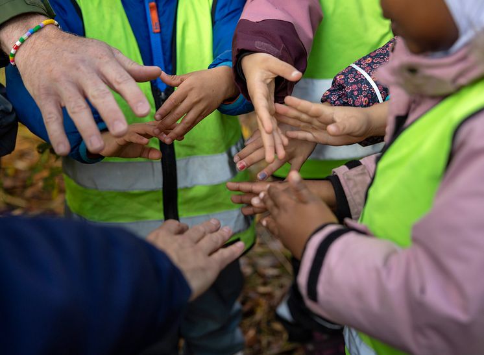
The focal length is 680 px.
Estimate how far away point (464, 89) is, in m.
0.617
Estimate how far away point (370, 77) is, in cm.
85.1
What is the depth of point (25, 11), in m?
0.815
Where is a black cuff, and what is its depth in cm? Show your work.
Location: (321, 260)
Endpoints: (307, 296), (341, 226)
Span in pixels = √((341 - 307)² + (296 - 226)²) = 78 px
True span ≈ 7.5 cm
Distance = focal length · true span / span in pixels = 680 · 7.5 / 78 = 65.4 cm
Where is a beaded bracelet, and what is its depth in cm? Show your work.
Location: (28, 35)
Endpoints: (8, 56), (53, 19)
Span in pixels = √((53 - 8)² + (56 - 19)²) = 58 px
True span ≈ 6.9 cm
Distance = focal length · true span / span in pixels = 680 · 6.9 / 58 = 80.9 cm
